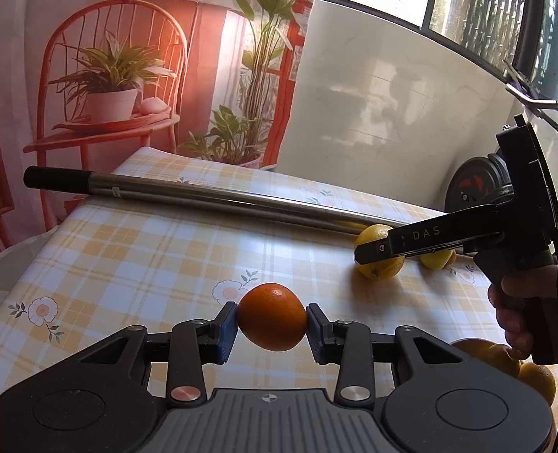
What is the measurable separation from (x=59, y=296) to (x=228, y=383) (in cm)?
16.2

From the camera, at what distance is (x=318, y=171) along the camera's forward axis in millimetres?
1482

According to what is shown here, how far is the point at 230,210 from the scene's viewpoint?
329mm

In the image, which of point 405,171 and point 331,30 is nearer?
point 331,30

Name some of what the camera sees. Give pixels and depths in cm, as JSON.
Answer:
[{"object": "table", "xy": [141, 257], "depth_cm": 25.0}]

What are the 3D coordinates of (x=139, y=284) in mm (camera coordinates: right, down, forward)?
(-120, 49, 224)

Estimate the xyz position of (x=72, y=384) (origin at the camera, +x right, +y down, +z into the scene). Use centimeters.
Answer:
(-5.1, 3.9, 5.0)

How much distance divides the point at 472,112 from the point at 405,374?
1716 mm

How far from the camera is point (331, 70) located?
1193mm

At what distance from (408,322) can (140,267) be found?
26.2 centimetres

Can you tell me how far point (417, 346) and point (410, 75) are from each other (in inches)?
58.74

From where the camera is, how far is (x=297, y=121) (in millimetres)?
1320

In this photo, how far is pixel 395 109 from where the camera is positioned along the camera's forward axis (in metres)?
1.30

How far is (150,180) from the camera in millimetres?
319

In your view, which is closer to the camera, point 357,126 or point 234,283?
point 234,283

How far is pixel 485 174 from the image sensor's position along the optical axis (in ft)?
3.67

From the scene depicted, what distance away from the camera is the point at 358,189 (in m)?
1.55

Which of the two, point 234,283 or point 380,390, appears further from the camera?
point 234,283
